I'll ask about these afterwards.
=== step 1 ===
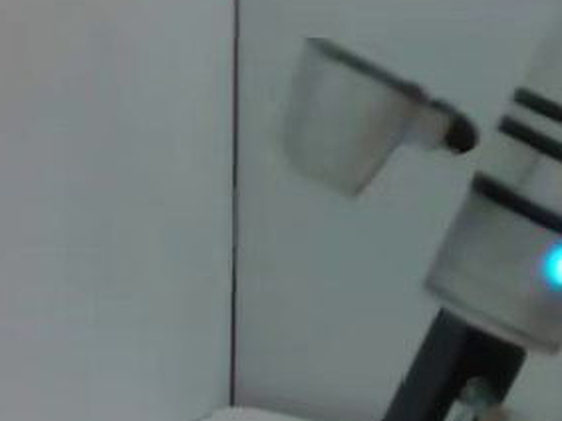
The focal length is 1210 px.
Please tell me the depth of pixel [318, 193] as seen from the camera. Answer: about 0.854 meters
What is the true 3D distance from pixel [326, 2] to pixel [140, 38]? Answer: about 0.150 meters
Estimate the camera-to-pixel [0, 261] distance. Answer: about 0.638 meters
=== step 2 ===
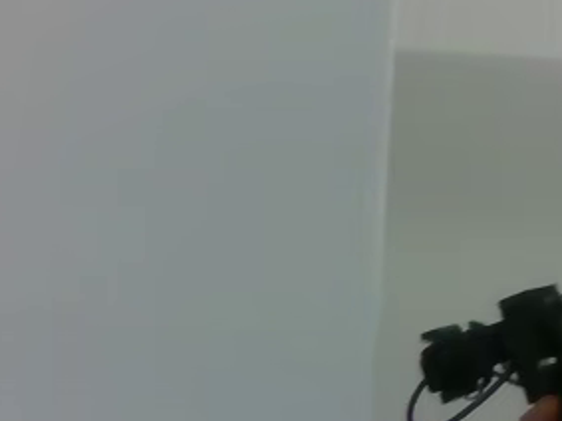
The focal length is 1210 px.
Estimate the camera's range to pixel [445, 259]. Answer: about 1.814 meters
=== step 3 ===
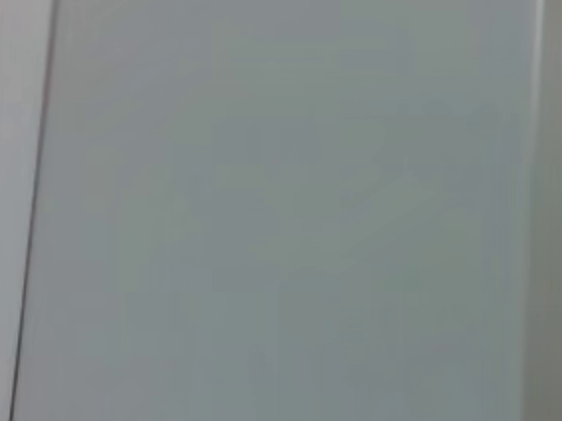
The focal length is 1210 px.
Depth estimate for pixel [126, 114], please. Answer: about 0.982 meters
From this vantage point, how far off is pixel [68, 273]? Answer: about 0.966 meters
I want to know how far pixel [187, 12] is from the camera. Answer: about 0.990 meters
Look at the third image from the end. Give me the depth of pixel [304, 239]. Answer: about 0.867 meters
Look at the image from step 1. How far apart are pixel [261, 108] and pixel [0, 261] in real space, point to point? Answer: about 0.273 meters
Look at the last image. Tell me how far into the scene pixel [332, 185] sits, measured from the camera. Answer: about 0.944 meters
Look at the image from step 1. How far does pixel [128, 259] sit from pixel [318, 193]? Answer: about 0.163 meters
